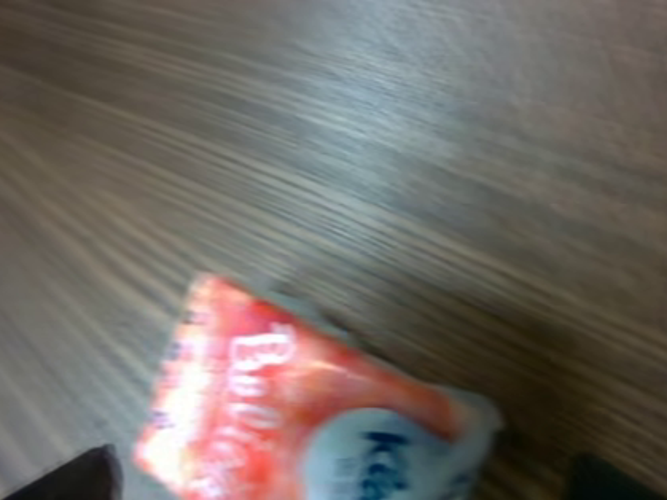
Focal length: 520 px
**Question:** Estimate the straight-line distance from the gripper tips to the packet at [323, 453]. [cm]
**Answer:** about 0.5 centimeters

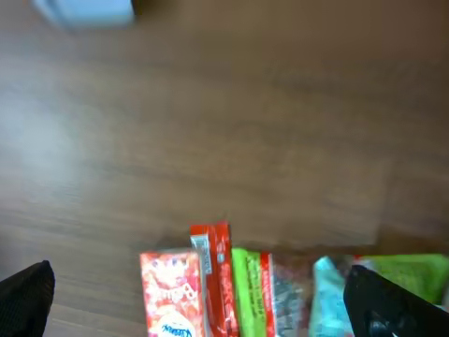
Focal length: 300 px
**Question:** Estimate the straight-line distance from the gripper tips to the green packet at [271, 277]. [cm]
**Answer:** about 17.7 centimeters

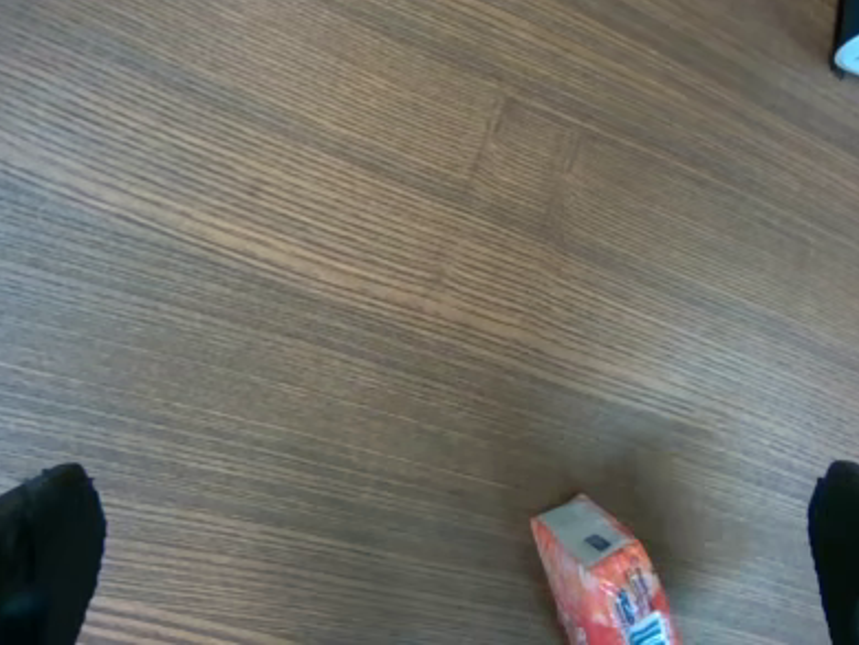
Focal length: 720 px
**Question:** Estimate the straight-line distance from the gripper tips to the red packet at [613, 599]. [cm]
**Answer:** about 17.9 centimeters

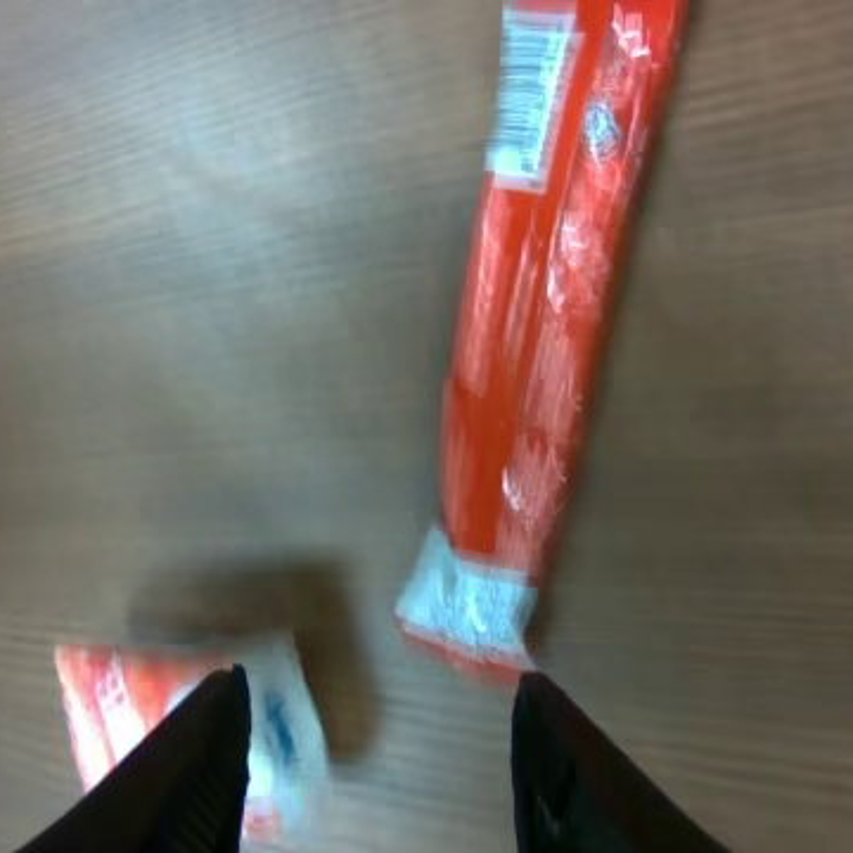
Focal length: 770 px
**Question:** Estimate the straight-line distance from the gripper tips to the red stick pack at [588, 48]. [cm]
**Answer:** about 12.8 centimeters

